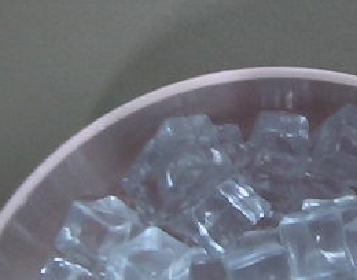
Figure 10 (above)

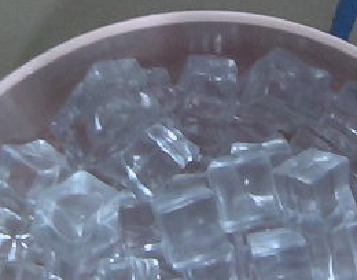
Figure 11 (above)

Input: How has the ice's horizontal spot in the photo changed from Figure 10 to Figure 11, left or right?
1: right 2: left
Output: 2
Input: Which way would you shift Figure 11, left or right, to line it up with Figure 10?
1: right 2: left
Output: 1
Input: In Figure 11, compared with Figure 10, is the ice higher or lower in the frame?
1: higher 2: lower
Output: 1
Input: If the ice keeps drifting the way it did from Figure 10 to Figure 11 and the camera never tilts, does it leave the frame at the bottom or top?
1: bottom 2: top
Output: 2
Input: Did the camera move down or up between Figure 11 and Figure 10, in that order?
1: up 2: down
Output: 1
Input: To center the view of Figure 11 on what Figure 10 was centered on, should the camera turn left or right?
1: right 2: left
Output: 2
